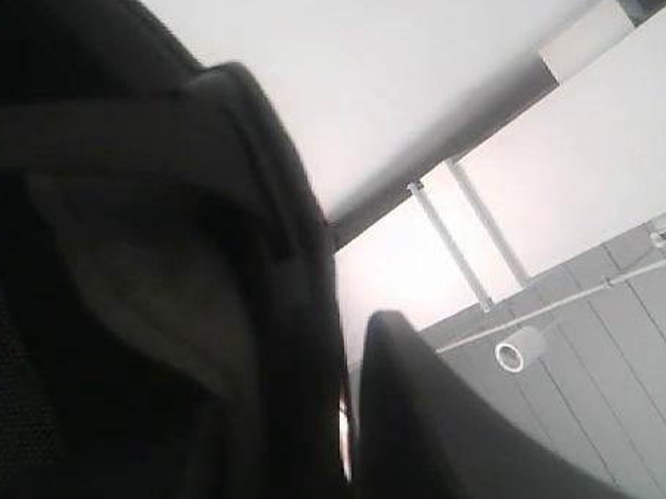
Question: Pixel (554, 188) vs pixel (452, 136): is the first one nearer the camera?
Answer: Yes

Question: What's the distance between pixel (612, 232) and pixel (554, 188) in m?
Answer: Approx. 0.22 meters

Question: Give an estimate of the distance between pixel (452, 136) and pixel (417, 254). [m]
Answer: Approx. 0.46 meters

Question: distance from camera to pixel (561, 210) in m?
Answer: Approx. 2.21 meters

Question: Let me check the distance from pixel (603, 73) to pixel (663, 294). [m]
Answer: Approx. 0.97 meters

